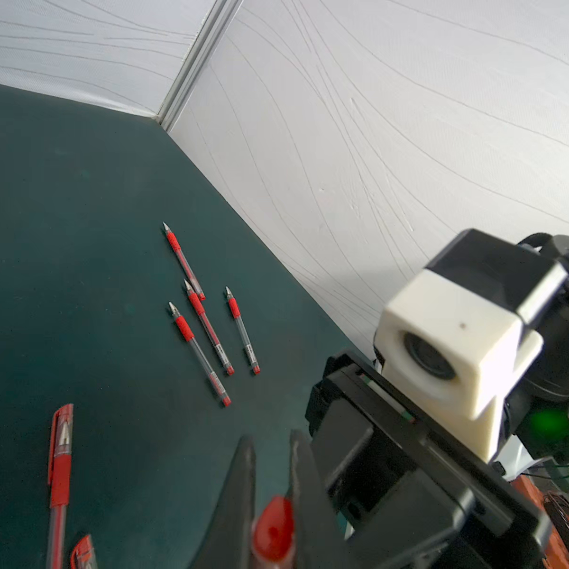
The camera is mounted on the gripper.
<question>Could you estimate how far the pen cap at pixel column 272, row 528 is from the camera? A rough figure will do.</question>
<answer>3 in</answer>
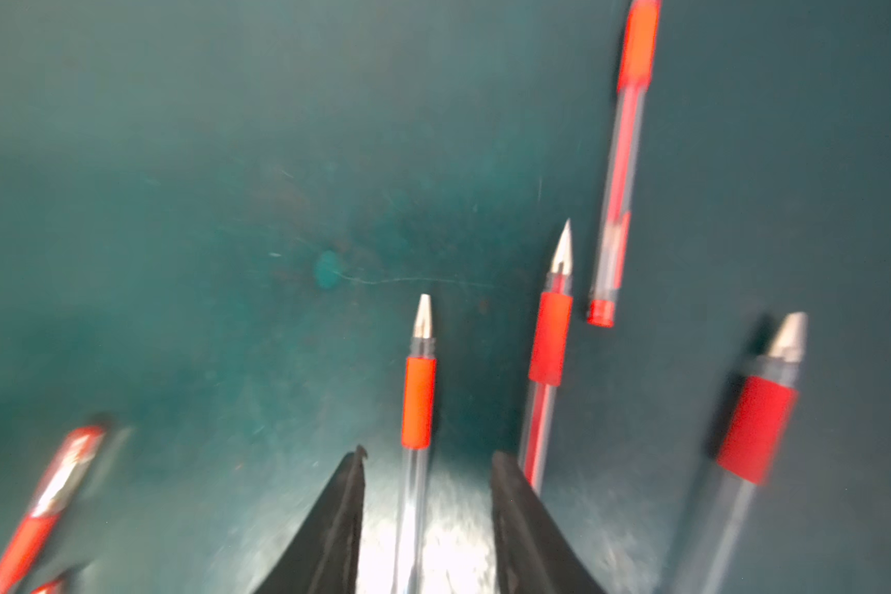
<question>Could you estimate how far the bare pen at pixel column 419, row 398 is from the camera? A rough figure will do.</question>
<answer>5 in</answer>
